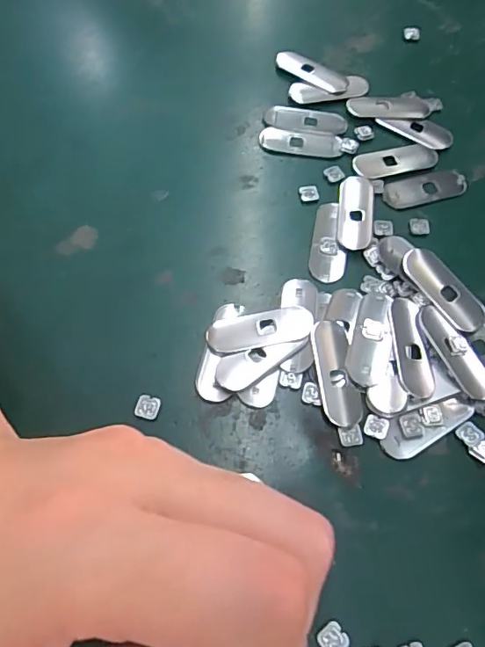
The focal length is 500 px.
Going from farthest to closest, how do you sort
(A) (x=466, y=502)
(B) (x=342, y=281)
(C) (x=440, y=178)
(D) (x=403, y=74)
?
(D) (x=403, y=74), (C) (x=440, y=178), (B) (x=342, y=281), (A) (x=466, y=502)

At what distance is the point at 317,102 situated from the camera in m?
0.31

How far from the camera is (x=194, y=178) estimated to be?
11.26 inches

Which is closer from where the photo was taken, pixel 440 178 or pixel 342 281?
pixel 342 281

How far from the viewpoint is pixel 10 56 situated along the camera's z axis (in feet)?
1.06

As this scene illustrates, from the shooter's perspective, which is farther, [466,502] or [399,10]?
[399,10]

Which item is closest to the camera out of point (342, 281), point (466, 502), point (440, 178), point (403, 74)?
point (466, 502)

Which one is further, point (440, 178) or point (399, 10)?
point (399, 10)

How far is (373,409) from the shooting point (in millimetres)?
231

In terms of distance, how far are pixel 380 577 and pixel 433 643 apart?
0.03 m

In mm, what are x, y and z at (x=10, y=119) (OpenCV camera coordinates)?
(-139, -123, 302)

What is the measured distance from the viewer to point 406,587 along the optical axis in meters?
0.20

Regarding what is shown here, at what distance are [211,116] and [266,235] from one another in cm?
8.8

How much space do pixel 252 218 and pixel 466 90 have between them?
173 millimetres

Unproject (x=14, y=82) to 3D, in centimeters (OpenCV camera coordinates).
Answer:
(-14.3, -15.1, 31.6)

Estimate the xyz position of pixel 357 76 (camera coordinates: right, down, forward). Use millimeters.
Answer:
(73, -157, 320)

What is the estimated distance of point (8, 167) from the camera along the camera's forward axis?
0.29 metres

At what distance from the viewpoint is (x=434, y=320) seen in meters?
0.25

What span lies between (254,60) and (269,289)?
163 mm

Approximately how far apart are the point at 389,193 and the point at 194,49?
0.528ft

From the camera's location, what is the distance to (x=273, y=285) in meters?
0.26

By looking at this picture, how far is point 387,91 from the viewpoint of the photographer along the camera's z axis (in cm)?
31.7

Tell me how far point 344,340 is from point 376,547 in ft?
0.30
